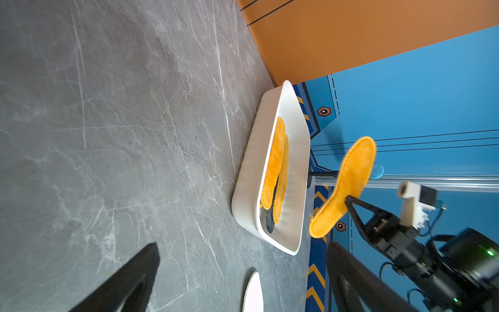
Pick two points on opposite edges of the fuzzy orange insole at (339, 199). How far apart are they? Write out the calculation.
Actual size ≈ 22.2 cm
Edges: (319, 237), (372, 139)
Apparent size = √((372 - 319)² + (237 - 139)²) = 111 px
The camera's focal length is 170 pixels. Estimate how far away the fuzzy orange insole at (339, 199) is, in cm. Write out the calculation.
Depth = focal length × actual size / apparent size = 170 × 22.2 / 111 = 34.0 cm
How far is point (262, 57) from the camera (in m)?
0.505
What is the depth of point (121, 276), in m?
0.068
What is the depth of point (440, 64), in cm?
41.1
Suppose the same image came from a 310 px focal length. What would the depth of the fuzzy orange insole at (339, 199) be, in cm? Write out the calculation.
Depth = focal length × actual size / apparent size = 310 × 22.2 / 111 = 62.0 cm
